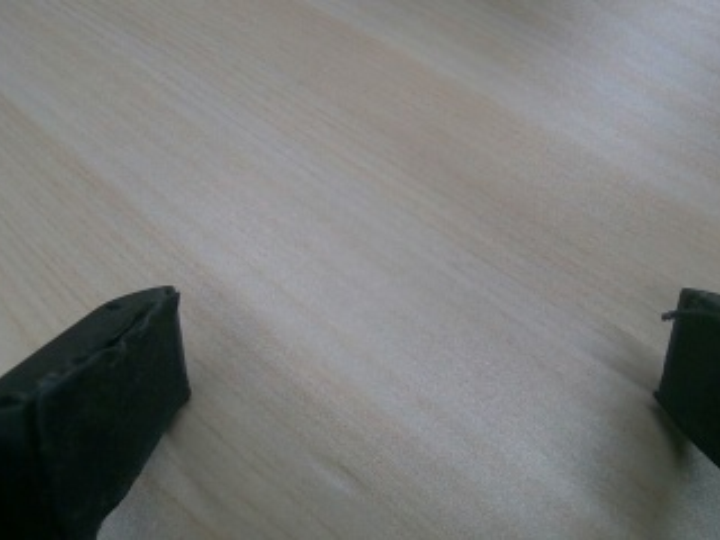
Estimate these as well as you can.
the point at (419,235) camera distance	0.113m
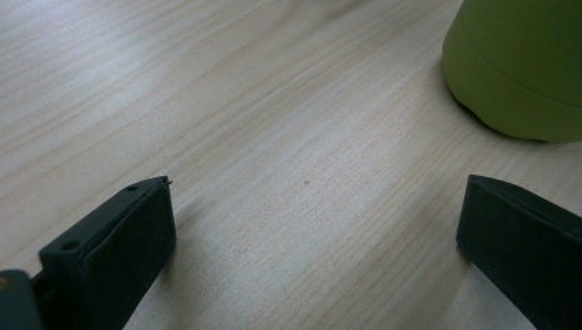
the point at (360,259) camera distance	0.095m
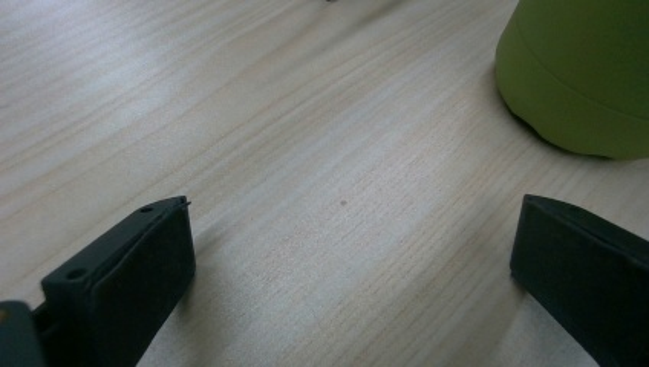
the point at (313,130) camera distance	0.120m
